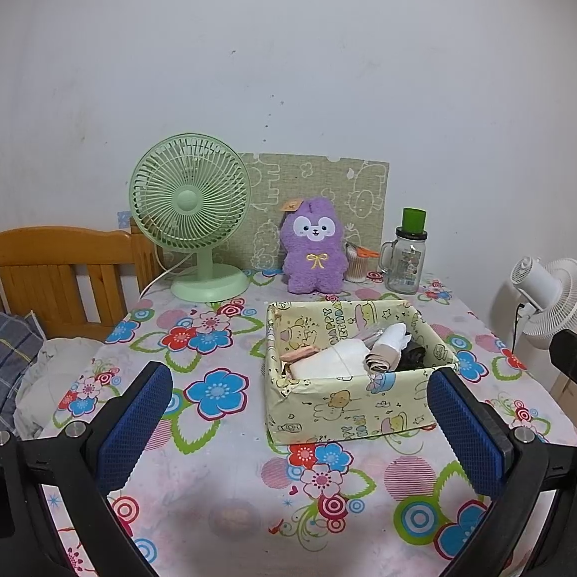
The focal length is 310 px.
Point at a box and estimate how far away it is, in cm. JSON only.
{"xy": [370, 404], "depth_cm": 27.3}
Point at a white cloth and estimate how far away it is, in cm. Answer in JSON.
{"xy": [63, 359], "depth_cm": 48.7}
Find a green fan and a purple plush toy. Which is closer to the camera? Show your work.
Green fan: pixel (190, 185), depth ≈ 46.3 cm
Purple plush toy: pixel (315, 264), depth ≈ 62.8 cm
Compare the depths: 46.3 < 62.8
Answer: green fan
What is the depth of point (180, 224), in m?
0.488
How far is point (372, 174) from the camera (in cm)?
70.1
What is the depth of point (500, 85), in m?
0.608
